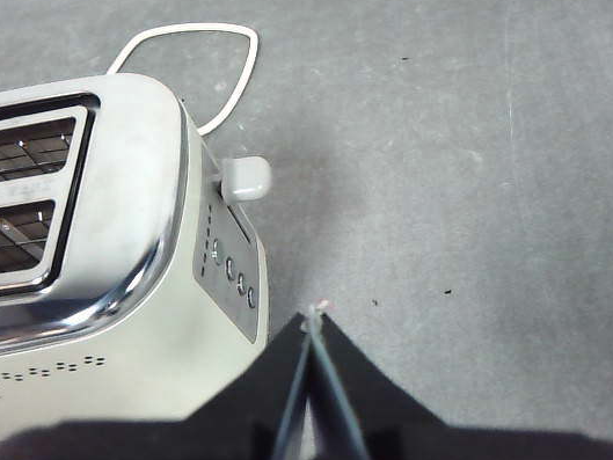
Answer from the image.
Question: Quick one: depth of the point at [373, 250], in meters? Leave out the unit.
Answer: 0.406

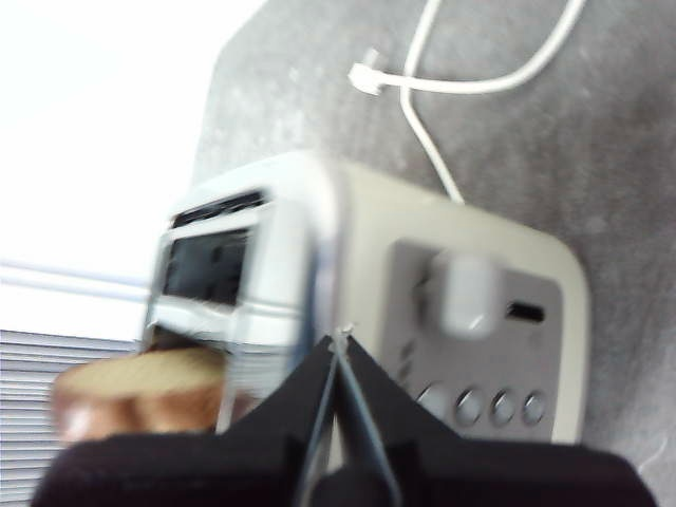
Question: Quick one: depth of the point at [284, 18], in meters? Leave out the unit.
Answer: 0.785

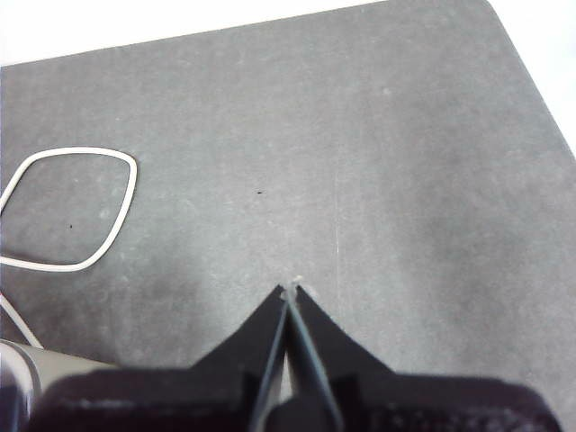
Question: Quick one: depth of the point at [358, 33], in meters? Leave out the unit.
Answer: 0.591

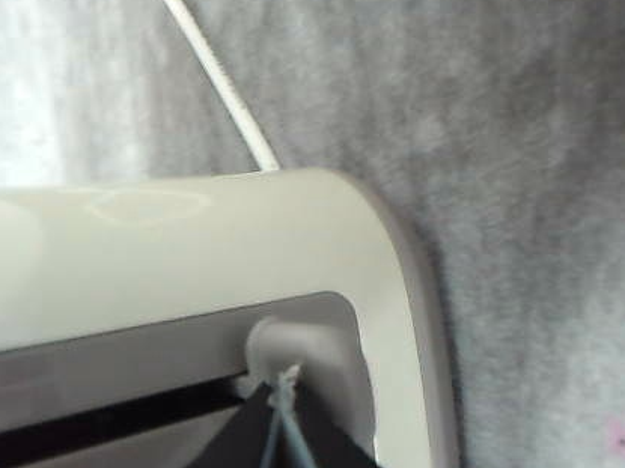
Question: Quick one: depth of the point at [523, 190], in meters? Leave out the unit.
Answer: 0.179

